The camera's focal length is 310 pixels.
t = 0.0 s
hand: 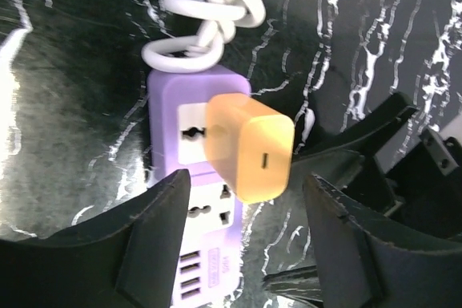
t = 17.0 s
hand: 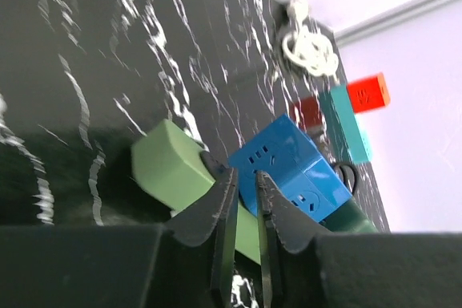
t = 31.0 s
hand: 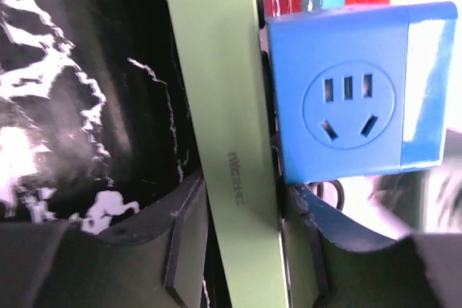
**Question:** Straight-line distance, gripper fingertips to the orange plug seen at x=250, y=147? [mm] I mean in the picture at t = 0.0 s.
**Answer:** Estimated at 21 mm.

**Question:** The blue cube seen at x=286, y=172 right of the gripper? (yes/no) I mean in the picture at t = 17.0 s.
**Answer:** yes

